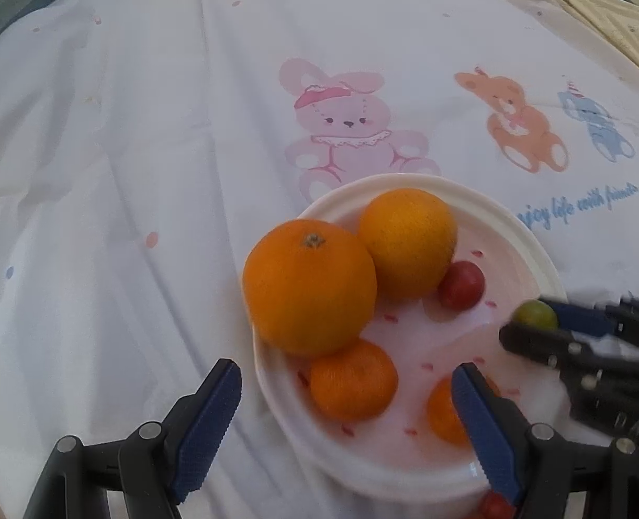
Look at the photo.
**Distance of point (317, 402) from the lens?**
approximately 5.8 inches

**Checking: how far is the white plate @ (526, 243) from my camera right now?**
approximately 7.4 inches

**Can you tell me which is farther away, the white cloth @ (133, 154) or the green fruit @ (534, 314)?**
the white cloth

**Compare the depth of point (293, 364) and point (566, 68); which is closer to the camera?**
point (293, 364)

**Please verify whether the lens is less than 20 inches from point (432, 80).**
yep

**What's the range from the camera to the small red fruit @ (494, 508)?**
approximately 4.9 inches

